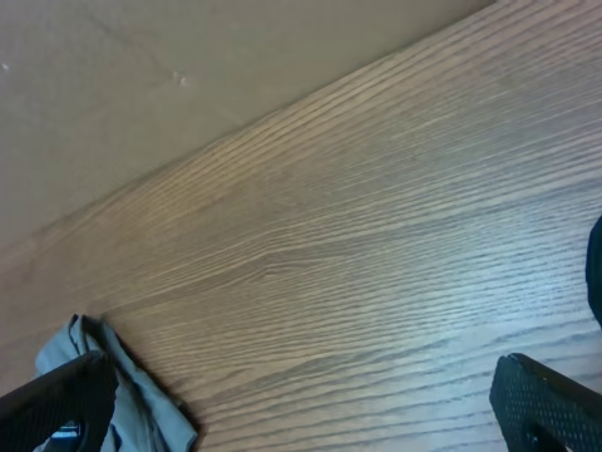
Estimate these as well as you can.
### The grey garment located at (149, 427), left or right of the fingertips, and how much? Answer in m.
0.155 m left or so.

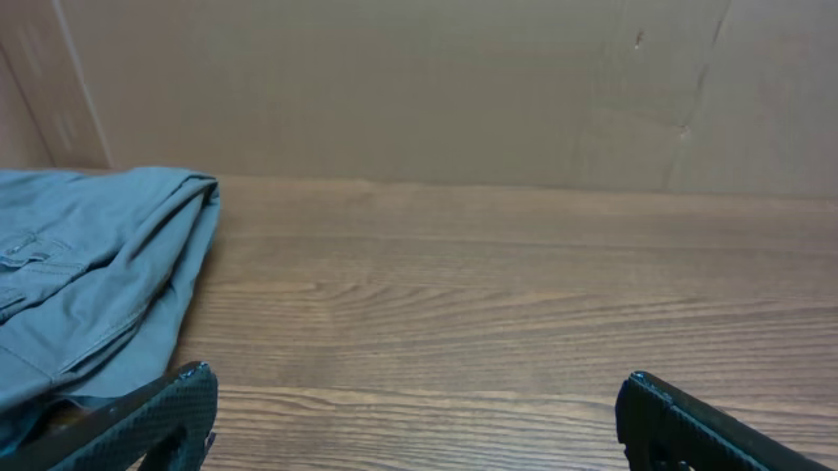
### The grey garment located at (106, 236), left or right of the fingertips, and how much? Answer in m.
0.242 m left or so.

